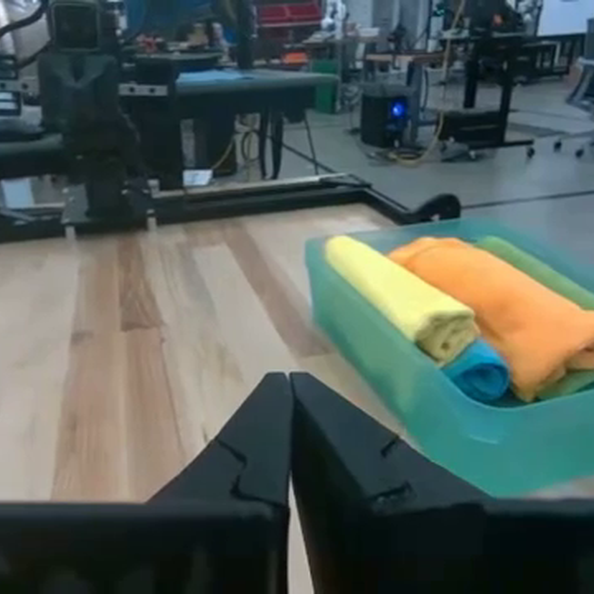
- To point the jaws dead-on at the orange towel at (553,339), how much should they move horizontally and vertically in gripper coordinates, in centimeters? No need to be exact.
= right 19, down 9
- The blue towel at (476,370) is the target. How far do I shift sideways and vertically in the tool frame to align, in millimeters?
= right 144, down 108
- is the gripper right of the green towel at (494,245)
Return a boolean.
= false
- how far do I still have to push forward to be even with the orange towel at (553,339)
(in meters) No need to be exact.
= 0.21
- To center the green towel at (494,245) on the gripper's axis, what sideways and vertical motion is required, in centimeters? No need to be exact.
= right 21, down 6
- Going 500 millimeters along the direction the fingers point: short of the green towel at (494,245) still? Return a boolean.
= false
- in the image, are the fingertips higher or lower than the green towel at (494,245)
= lower
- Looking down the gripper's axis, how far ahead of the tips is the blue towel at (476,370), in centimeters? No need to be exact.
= 21
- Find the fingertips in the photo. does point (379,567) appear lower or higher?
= lower
